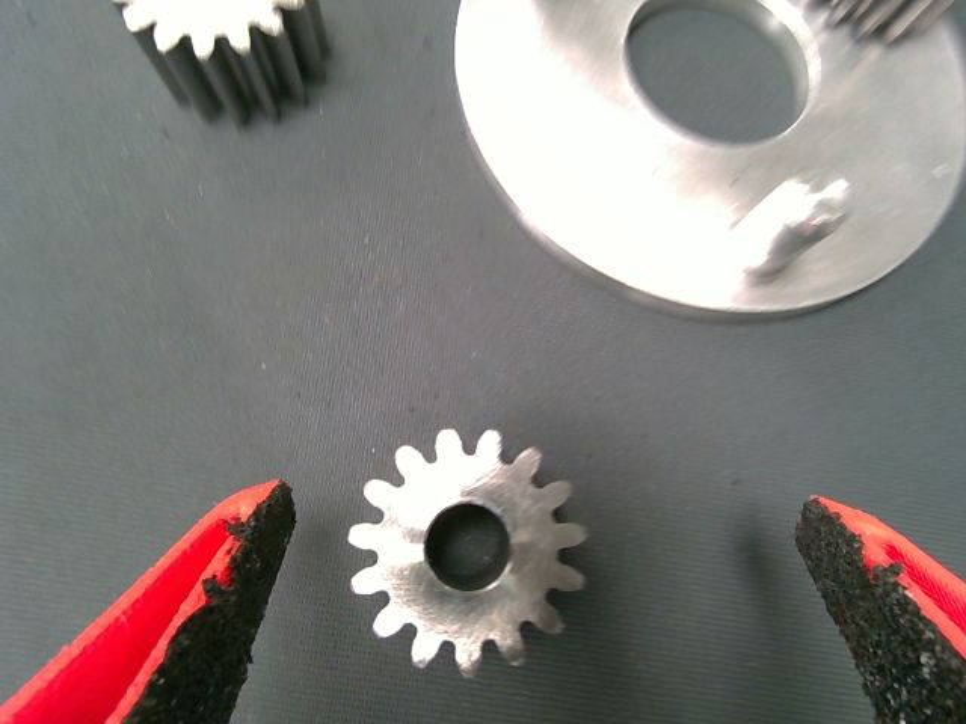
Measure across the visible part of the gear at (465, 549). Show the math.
Physical span ≈ 3.7 cm
Edges: (462, 673), (469, 454)
Apparent span = sqrt((469 - 462)^2 + (673 - 454)^2) = 219 px
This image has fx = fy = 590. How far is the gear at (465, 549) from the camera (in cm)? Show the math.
Distance = focal length * physical span / apparent span = 590 * 3.7 / 219 = 10.0 cm
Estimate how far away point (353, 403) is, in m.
0.128
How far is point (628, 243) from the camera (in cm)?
13.5
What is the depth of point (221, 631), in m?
0.074
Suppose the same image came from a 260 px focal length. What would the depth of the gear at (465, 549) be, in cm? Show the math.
Distance = focal length * physical span / apparent span = 260 * 3.7 / 219 = 4.4 cm
